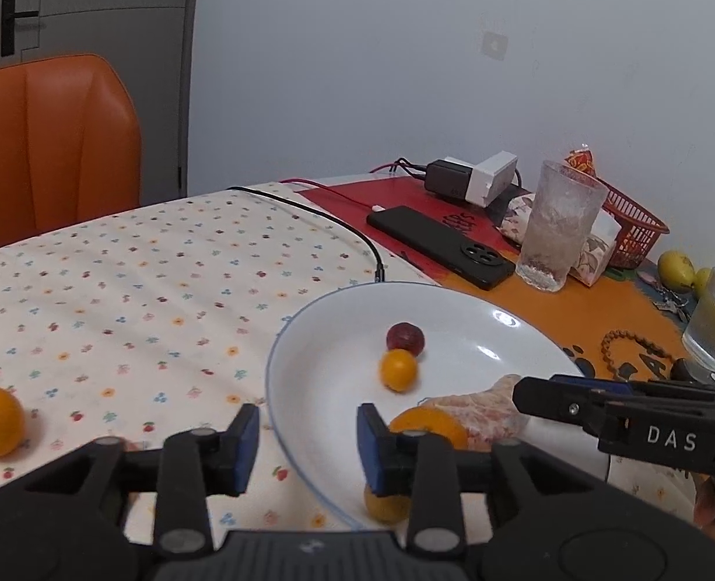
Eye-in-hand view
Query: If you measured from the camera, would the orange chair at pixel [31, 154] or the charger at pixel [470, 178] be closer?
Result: The charger.
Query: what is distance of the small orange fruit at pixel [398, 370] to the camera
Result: 26.2cm.
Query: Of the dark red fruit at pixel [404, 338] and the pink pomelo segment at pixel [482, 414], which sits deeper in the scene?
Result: The dark red fruit.
